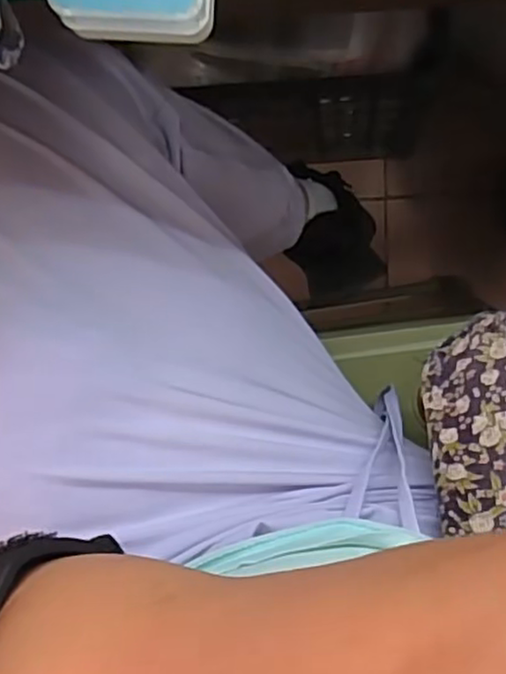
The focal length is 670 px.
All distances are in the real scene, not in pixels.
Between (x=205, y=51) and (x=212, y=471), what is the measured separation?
0.531m

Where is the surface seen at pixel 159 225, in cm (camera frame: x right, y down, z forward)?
(-5.1, -6.1, 38.5)

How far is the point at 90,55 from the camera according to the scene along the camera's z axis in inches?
17.98

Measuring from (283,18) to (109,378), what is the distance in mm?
500

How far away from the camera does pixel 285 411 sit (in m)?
0.340

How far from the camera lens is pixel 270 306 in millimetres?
395

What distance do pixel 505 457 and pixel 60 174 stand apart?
0.909 feet

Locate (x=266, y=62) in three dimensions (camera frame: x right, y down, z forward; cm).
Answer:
(1.7, -28.2, 71.9)

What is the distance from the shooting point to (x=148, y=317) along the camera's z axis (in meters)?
0.339

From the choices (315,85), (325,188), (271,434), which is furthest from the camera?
(325,188)

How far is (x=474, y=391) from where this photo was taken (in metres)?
0.306

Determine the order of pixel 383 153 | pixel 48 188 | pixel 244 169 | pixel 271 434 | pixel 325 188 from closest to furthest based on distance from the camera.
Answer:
1. pixel 271 434
2. pixel 48 188
3. pixel 244 169
4. pixel 325 188
5. pixel 383 153

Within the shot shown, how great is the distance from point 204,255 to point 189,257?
1.3cm

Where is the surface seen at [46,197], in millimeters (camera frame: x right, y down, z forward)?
(-110, -74, 378)

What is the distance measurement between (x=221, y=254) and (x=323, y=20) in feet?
1.251

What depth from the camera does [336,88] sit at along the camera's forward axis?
0.688 meters

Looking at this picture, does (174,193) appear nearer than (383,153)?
Yes

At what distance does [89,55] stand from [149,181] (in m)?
0.111

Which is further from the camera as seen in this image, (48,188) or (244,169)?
(244,169)

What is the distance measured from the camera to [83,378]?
31.7 centimetres

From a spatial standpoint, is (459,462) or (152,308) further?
(152,308)

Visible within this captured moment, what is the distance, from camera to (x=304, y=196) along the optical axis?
0.700m

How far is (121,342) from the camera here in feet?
1.076
